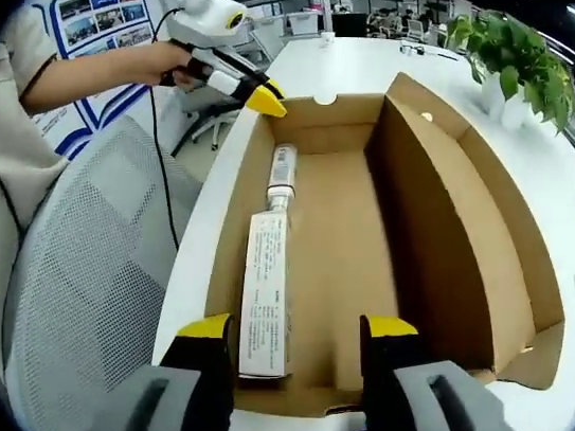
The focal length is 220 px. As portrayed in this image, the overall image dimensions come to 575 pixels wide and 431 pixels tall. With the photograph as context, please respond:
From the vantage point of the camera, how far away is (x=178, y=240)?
0.280m

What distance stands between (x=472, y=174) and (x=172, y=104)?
2.162 meters

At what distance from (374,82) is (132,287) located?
0.656 metres

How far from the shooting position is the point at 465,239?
105 mm

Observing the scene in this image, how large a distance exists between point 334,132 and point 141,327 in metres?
0.353

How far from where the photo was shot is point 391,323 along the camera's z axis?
8.9 cm

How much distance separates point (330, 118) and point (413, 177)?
0.132 meters

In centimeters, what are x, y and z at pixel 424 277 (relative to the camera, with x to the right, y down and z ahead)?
(11.0, 5.0, 15.2)

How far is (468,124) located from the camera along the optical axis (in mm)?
230

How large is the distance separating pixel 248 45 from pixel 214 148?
1093 millimetres

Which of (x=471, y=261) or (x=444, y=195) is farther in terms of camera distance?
(x=444, y=195)

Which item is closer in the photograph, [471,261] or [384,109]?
[471,261]

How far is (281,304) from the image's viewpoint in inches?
5.04

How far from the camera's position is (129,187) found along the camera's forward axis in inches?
8.96

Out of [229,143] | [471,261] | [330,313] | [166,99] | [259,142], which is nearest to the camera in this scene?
[471,261]

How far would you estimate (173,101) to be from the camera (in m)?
1.657

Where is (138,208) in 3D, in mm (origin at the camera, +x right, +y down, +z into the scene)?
(-189, -10, 237)

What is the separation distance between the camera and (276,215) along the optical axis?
0.169 meters

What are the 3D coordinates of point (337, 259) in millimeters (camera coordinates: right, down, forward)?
(47, 42, 205)

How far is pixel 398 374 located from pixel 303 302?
0.446ft

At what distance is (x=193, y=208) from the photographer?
30.7 centimetres

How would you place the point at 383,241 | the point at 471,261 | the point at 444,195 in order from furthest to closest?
the point at 383,241
the point at 444,195
the point at 471,261

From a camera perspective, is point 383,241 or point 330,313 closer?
point 330,313
